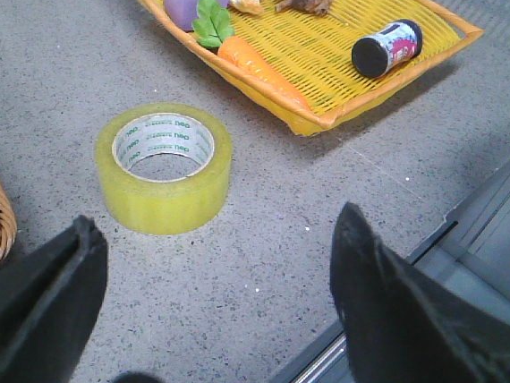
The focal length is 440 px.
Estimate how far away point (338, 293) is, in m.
0.105
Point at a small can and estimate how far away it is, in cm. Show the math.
Location: (386, 47)
Opposite edges: (354, 66), (421, 31)
Apparent span = √((421 - 354)² + (66 - 31)²) = 76 px
Real span ≈ 8.7 cm
Depth = focal length · real span / apparent span = 440 · 8.7 / 76 = 50.4 cm
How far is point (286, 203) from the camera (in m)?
0.381
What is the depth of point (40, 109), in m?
0.448
